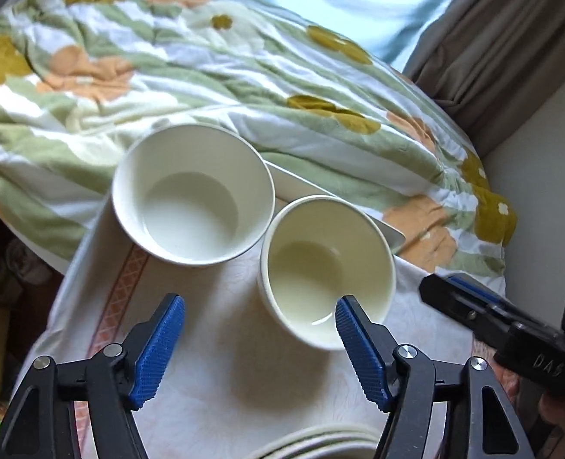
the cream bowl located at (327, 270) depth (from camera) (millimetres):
233
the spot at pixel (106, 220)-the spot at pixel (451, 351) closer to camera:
spot at pixel (106, 220)
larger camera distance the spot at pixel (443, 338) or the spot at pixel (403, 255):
spot at pixel (403, 255)
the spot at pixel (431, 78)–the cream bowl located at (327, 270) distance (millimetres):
1259
